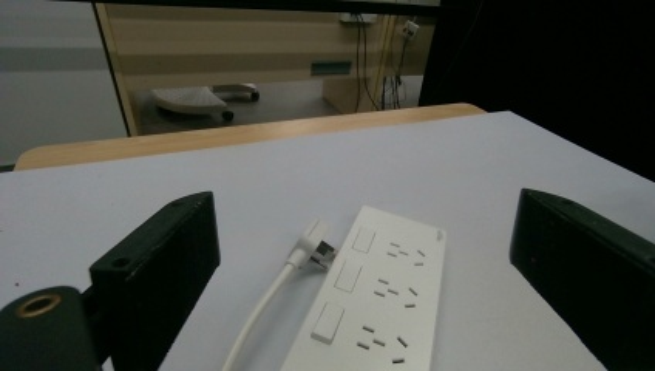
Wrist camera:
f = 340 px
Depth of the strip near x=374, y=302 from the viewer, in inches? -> roughly 9.5in
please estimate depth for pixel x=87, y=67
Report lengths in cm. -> roughly 114.0cm
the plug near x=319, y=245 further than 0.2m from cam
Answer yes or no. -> yes
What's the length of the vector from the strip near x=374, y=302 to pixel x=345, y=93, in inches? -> roughly 67.9in
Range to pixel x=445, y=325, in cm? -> roughly 26.1cm
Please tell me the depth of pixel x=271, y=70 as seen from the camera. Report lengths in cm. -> roughly 144.3cm
